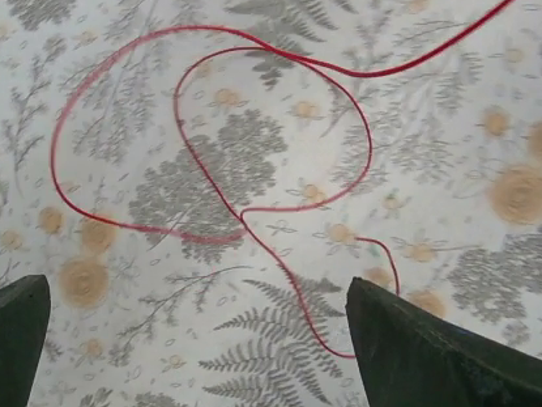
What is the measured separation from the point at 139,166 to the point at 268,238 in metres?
0.113

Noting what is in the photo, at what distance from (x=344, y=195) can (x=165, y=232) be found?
0.445 feet

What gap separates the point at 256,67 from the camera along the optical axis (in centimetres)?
38.8

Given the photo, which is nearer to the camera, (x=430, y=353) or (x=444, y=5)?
(x=430, y=353)

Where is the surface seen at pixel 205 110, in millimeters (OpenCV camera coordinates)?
(-50, -70, 387)

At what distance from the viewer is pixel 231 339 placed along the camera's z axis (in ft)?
1.253

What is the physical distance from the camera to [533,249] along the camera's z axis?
0.383 meters

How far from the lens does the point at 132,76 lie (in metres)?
0.388

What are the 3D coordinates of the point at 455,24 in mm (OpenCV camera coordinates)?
(129, -126, 388)

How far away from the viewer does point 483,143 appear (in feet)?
1.264

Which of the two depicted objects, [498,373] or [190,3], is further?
[190,3]

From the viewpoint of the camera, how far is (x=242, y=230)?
38.4 centimetres

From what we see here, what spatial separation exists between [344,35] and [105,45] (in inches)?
7.09

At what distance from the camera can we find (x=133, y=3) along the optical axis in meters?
0.389

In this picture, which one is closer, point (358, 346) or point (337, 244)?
point (358, 346)

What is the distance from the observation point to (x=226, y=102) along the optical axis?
0.387 meters

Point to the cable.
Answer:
(210,132)

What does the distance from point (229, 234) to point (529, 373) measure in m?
0.307
